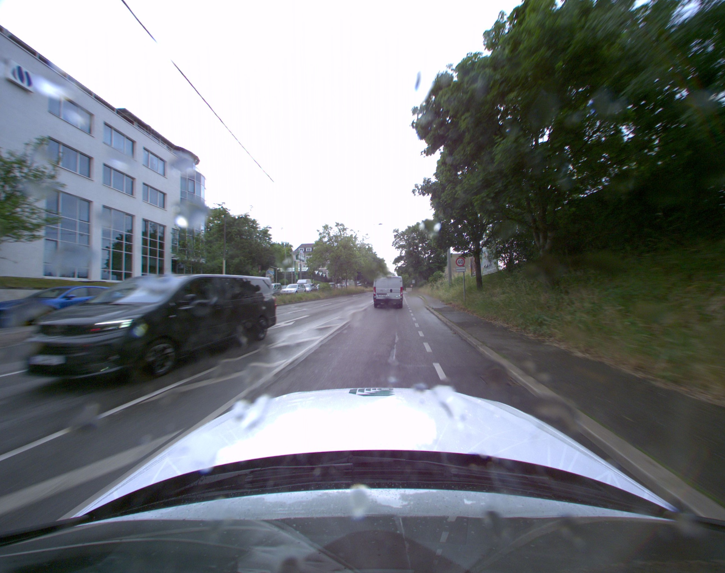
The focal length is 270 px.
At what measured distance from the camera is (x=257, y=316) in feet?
25.0

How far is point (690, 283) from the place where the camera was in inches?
220

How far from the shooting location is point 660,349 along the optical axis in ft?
13.1

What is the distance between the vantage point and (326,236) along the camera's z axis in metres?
40.8

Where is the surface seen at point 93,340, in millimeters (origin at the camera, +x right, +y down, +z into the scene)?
(-4171, 841, 4132)

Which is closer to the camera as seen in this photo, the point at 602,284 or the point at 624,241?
the point at 602,284

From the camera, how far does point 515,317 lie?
355 inches

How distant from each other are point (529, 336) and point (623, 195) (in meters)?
5.01

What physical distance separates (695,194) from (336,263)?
36746mm

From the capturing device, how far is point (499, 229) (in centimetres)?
1719

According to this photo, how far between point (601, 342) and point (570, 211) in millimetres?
7918

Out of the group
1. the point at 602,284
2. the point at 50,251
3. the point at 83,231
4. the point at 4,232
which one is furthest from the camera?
the point at 83,231

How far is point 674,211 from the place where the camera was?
644 cm

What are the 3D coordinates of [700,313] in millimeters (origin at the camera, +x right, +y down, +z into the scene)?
(5603, 469, 4567)

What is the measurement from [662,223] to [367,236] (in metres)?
55.1

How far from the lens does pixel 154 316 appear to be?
4556 mm

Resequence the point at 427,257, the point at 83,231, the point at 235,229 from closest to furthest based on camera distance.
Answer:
the point at 83,231 < the point at 235,229 < the point at 427,257

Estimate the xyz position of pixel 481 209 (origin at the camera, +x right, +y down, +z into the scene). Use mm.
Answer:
(3097, -2021, 7370)

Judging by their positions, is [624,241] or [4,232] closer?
[624,241]

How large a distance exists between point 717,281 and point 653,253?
240 centimetres

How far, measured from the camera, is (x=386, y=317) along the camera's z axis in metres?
12.4

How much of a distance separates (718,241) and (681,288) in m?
1.62

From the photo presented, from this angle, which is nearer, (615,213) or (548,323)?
(548,323)
